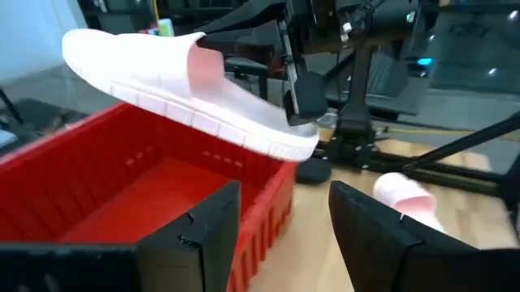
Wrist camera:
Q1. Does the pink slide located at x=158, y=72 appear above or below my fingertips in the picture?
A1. above

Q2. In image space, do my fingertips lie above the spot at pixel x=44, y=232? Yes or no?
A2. yes

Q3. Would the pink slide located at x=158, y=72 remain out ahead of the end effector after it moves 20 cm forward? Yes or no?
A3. no

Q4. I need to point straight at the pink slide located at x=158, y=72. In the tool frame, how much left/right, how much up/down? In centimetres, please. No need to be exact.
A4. left 9 and up 4

